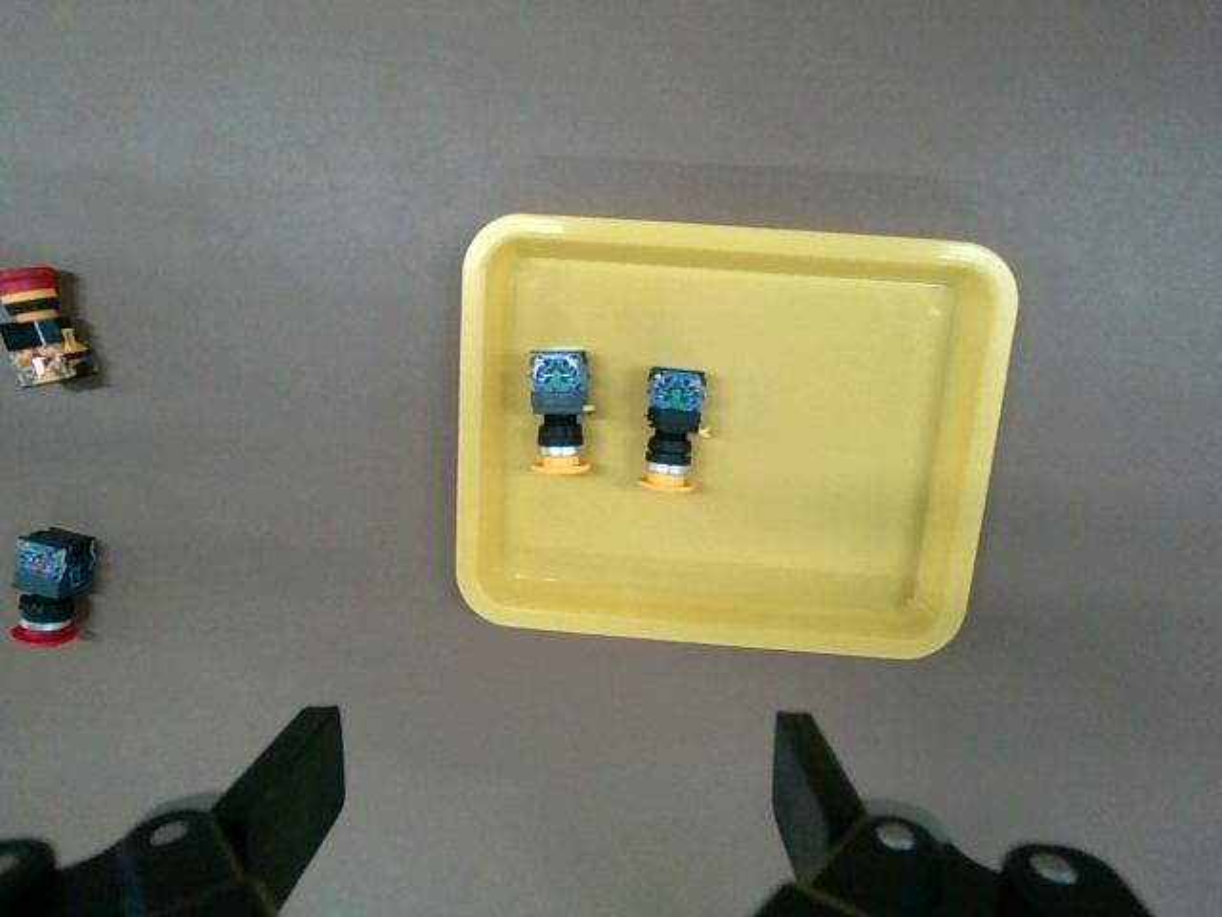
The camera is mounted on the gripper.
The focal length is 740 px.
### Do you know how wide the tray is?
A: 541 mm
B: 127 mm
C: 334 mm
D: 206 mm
C

